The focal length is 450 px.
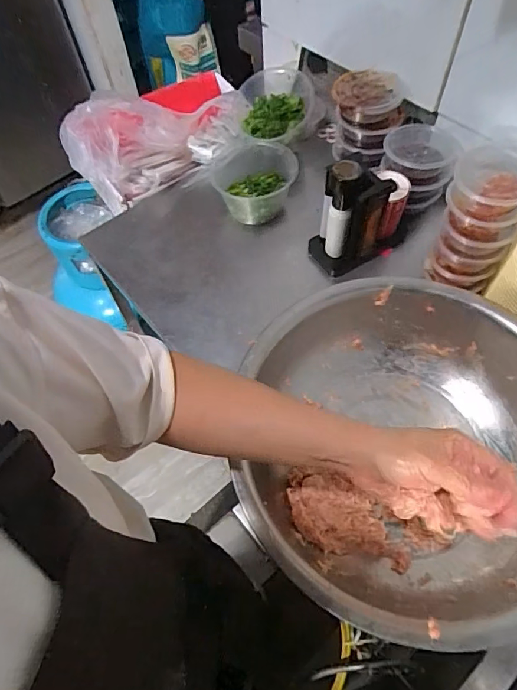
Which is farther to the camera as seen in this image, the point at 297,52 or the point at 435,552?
the point at 297,52

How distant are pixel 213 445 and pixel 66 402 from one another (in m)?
0.13

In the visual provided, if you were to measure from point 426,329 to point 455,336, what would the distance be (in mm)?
35

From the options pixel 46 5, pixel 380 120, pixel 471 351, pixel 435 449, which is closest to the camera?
pixel 435 449

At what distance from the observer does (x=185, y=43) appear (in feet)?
5.01

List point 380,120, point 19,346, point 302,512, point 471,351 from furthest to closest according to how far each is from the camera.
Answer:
point 380,120, point 471,351, point 302,512, point 19,346

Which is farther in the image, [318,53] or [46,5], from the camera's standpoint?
[46,5]

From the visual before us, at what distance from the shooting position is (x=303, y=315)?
54.7cm

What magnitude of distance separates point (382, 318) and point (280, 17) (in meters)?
0.65

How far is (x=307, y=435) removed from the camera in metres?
0.36

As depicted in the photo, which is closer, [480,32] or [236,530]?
[480,32]

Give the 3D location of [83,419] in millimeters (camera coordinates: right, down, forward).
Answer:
(-119, 51, 305)

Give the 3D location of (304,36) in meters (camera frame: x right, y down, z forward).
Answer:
(0.081, -0.545, 0.791)

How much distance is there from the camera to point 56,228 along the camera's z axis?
96.2 centimetres

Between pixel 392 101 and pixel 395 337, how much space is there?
1.195 feet

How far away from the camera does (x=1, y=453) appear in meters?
0.21

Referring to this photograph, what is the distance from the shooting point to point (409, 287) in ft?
1.83

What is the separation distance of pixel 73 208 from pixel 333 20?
620 mm

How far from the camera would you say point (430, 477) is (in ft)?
1.08

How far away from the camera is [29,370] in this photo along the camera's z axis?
9.86 inches

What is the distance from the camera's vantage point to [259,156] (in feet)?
2.51

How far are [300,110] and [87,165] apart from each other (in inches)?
15.67

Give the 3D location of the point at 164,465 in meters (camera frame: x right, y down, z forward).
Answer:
(-0.280, 0.359, 1.336)
